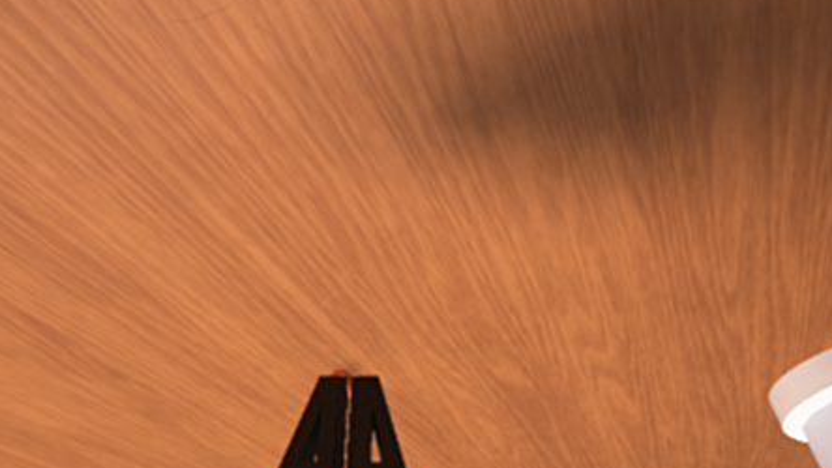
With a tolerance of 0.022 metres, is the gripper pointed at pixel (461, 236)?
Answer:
No
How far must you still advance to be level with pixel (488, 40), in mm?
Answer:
77 millimetres
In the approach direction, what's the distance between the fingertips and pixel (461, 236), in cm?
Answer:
8.8 centimetres
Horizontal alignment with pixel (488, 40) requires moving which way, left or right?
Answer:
Right
